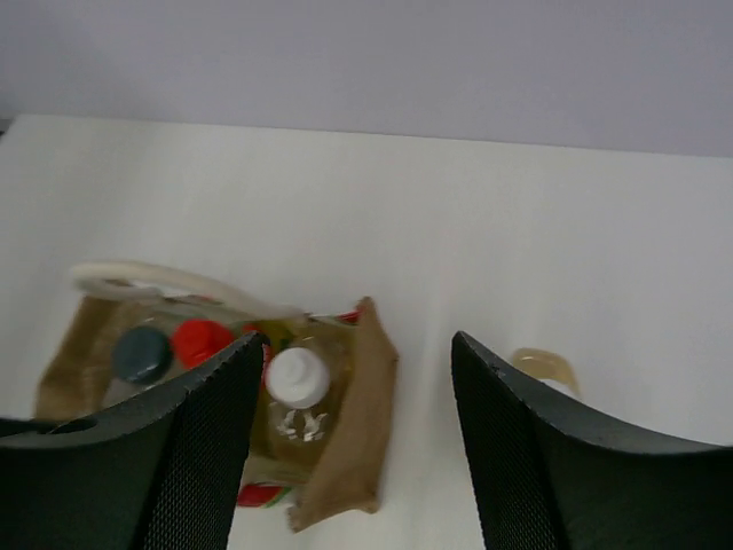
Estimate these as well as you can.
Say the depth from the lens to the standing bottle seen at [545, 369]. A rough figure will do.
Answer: 25 cm from the camera.
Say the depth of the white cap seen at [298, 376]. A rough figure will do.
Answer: 24 cm from the camera.
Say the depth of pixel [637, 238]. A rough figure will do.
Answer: 44 cm from the camera.
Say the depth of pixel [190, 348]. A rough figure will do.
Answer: 24 cm from the camera.
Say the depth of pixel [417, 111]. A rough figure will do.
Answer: 50 cm from the camera.
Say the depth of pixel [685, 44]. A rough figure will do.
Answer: 37 cm from the camera.
